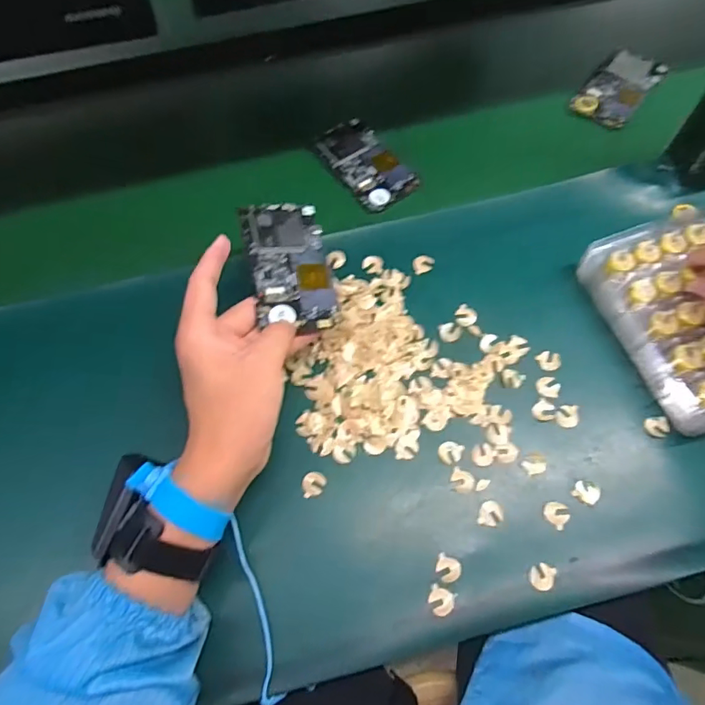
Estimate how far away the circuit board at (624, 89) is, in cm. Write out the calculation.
Edge pixels: (568, 108), (668, 67)
True size ≈ 12.4 cm
Apparent size = √((668 − 568)² + (108 − 67)²) = 108 px
Focal length ≈ 500 px
Depth = focal length × true size / apparent size = 500 × 12.4 / 108 = 57.4 cm
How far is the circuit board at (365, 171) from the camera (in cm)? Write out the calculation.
Edge pixels: (329, 130), (399, 201)
True size ≈ 10.7 cm
Apparent size = √((399 − 329)² + (201 − 130)²) = 100 px
Depth = focal length × true size / apparent size = 500 × 10.7 / 100 = 53.5 cm
